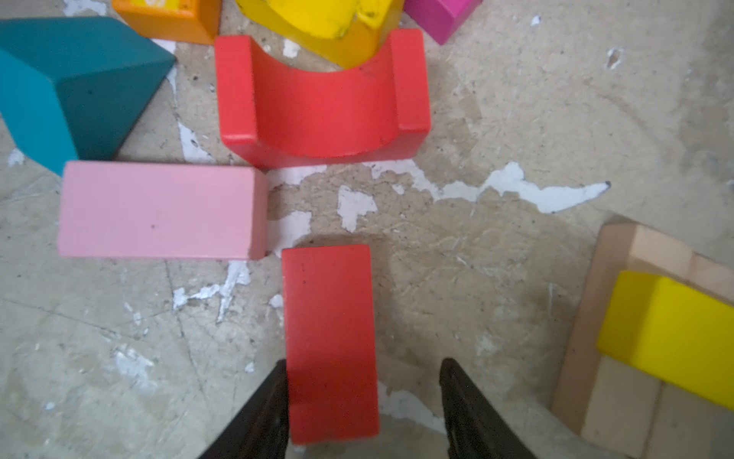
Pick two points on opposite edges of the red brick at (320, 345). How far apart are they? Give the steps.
Actual size ≈ 2.9 cm
Endpoints: (286, 347), (374, 342)
Apparent size = sqrt((374 - 286)^2 + (347 - 342)^2) = 88 px
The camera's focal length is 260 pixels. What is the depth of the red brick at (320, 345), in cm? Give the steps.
Depth = focal length * actual size / apparent size = 260 * 2.9 / 88 = 8.6 cm
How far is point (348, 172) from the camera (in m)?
0.10
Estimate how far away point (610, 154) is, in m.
0.11
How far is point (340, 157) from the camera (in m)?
0.09
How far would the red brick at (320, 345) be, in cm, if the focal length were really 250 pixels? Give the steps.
Depth = focal length * actual size / apparent size = 250 * 2.9 / 88 = 8.2 cm
